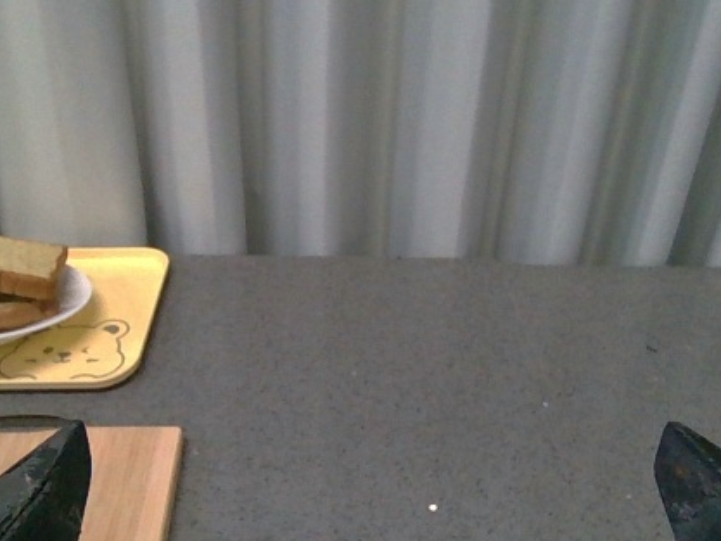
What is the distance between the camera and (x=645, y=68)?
70.0cm

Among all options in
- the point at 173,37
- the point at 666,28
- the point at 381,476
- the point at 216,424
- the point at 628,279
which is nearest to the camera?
the point at 381,476

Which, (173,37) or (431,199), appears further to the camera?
(431,199)

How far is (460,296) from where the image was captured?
689 mm

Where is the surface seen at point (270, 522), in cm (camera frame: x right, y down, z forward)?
(-5.7, 15.9, 42.6)

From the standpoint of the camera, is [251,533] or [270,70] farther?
[270,70]

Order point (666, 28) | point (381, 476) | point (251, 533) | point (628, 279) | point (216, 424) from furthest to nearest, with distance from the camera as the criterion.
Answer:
1. point (628, 279)
2. point (666, 28)
3. point (216, 424)
4. point (381, 476)
5. point (251, 533)

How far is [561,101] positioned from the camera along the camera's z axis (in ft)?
2.309

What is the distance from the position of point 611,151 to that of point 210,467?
52.0 cm

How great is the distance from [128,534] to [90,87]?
1.437 ft

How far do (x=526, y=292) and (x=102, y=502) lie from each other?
0.450 metres

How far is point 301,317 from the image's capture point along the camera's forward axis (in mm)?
640

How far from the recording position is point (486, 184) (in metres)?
0.749

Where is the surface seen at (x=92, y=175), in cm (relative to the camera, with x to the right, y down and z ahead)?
(-27.6, -9.8, 68.8)

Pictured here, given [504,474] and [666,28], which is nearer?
[504,474]

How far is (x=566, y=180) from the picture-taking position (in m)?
0.729

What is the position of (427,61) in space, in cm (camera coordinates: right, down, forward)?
(6.4, -20.3, 68.1)

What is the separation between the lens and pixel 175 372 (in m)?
0.558

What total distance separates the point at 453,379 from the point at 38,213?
0.468 metres

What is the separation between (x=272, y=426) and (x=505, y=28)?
42.9cm

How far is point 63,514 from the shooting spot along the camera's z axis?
0.281 ft

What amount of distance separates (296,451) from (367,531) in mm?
83

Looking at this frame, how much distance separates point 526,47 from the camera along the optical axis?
2.284ft
